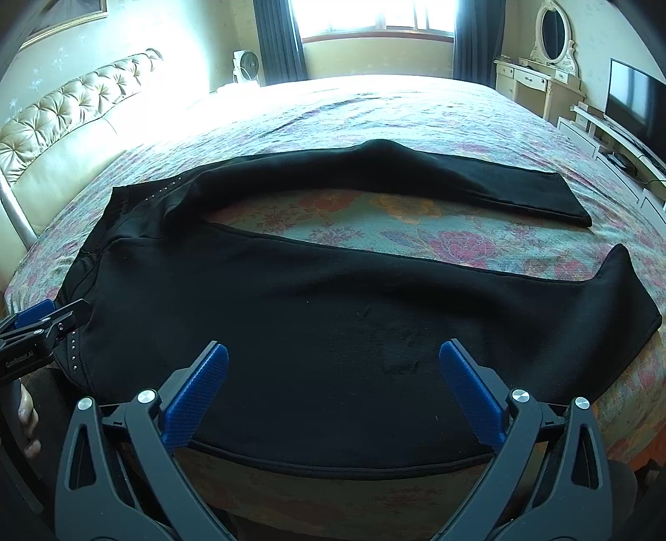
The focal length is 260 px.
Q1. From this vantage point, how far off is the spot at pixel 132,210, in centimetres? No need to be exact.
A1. 36 cm

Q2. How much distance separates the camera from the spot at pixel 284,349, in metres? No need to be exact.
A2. 0.18 m

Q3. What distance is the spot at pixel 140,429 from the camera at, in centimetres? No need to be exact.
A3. 4 cm

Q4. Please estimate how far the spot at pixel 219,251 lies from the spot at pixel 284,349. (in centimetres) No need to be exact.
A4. 14 cm

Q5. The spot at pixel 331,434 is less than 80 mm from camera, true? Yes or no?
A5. no

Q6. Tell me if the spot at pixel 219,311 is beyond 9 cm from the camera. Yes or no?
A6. yes

